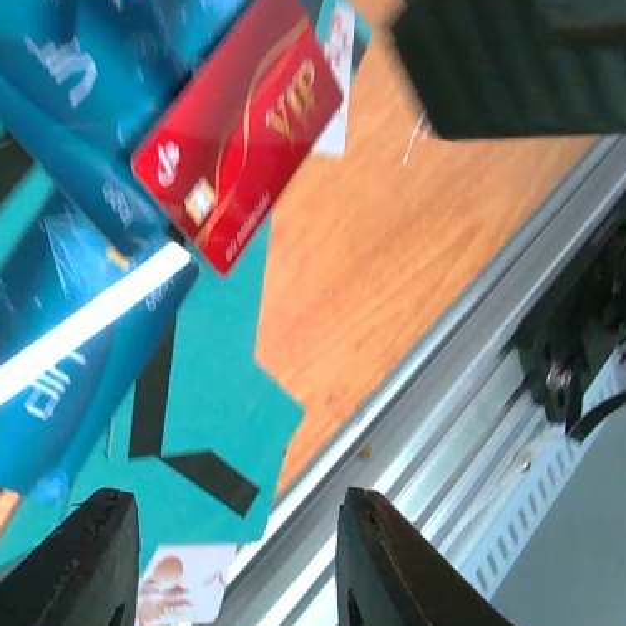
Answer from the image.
Q: In 3D, how far are the fingertips from the red VIP card @ <243, 150>? Measure in millimeters.
A: 139
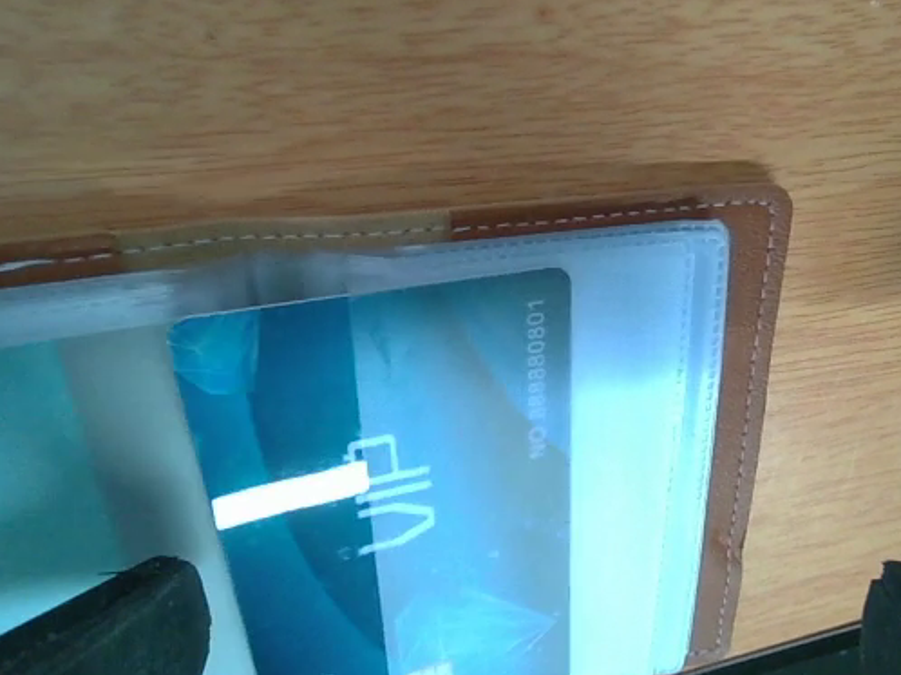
Q: In 3D, how far are the fingertips from the card holder @ <762, 373>? Measure in millimeters.
A: 64
